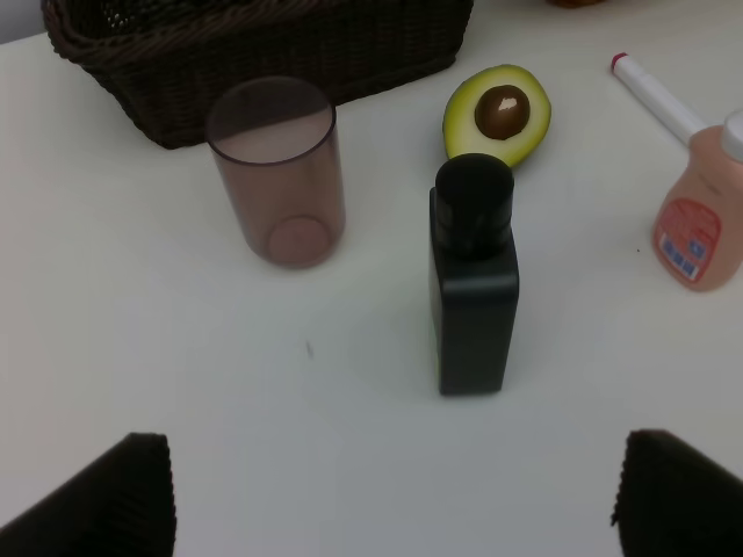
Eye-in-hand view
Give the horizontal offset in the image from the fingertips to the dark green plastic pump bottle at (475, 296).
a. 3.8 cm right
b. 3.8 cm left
a
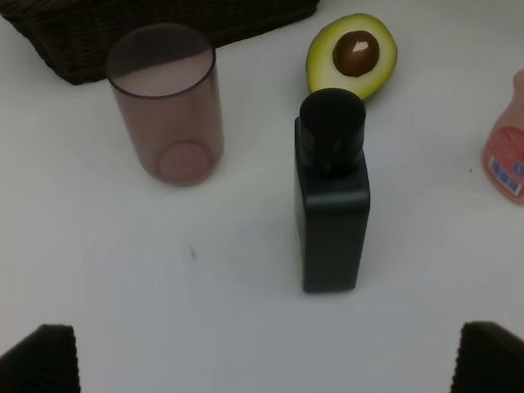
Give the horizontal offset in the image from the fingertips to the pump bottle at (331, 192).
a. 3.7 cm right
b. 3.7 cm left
a
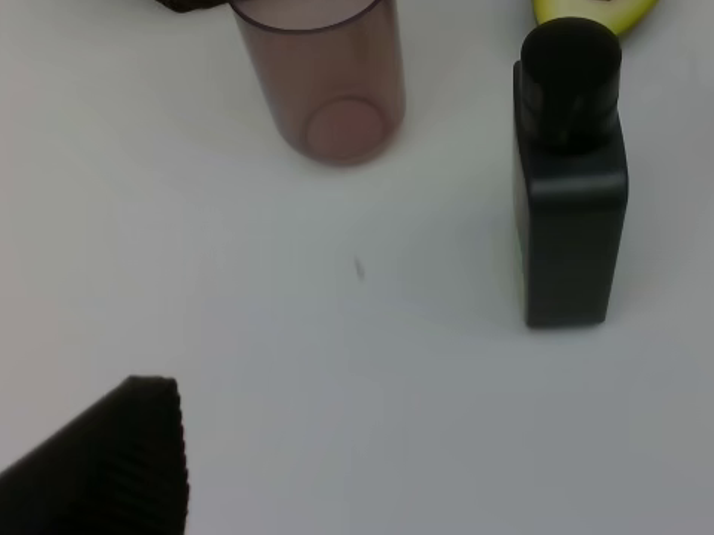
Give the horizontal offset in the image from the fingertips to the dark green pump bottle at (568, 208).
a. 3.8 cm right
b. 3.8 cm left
a
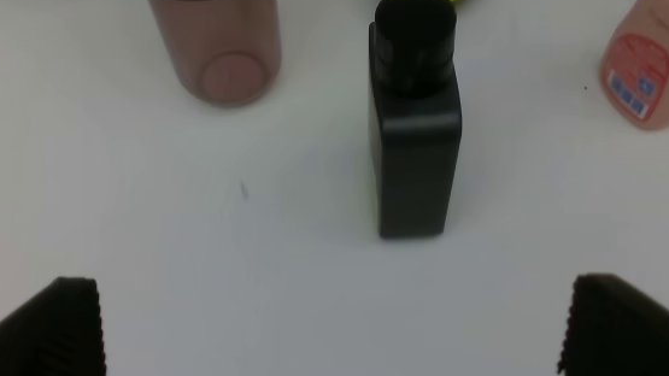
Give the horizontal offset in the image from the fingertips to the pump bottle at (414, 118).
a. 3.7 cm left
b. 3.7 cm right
b
